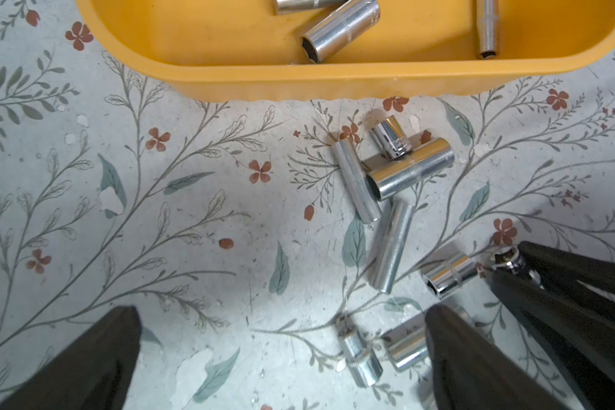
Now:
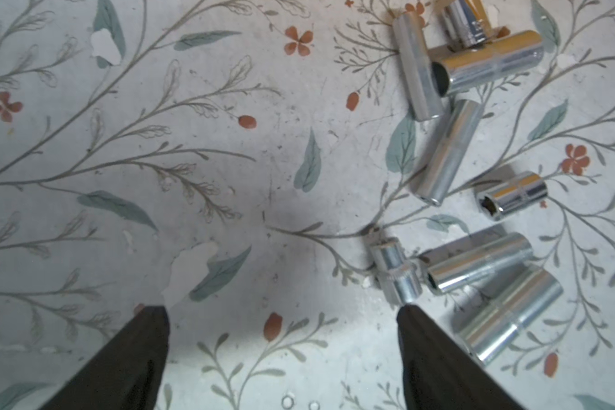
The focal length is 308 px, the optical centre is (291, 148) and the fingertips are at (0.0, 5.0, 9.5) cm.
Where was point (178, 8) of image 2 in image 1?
[164, 161]
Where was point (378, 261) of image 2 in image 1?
[346, 348]
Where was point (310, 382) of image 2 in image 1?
out of view
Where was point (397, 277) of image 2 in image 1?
[359, 363]
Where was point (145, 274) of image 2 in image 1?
[156, 385]
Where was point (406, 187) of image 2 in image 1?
[362, 278]
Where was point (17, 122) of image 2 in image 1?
[47, 272]
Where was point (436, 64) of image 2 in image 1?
[368, 177]
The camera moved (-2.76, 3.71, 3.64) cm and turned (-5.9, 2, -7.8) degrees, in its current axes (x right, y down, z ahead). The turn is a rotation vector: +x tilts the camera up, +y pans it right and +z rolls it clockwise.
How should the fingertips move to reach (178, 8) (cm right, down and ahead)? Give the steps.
Same point in image 1: (164, 161)
Lens distortion: small, but non-square pixels can throw off triangulation
Estimated depth: about 13.7 cm
Right of the camera: about -5.0 cm
Down from the camera: about -5.8 cm
From the fingertips = (right, down, depth) - fingertips = (-5.0, -5.8, 13.7) - (0.0, 5.0, 9.5) = (-5.0, -10.8, 4.2) cm
If I closed now, would that point be between the fingertips? no
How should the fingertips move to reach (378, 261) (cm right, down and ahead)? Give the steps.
Same point in image 1: (346, 348)
Lens distortion: small
Corrected for the turn = (346, 348) rotated by (5.9, -2, 7.8) degrees = (308, 309)
Parallax in x = 308 - 378 = -70 px
Pixels from centre = 308 - 291 = 17 px
Depth = (focal length * move right - pixels from centre * move ahead) / parallax = (308 * (-2.76) - 17 * 3.64) / (-70) = (-850.08 - 61.88) / (-70) = -911.96 / (-70) = 13.0 cm
Right of the camera: about 3.7 cm
Down from the camera: about 4.5 cm
From the fingertips = (right, down, depth) - fingertips = (3.7, 4.5, 13.0) - (0.0, 5.0, 9.5) = (3.7, -0.5, 3.5) cm
If I closed now, would that point be between the fingertips? no
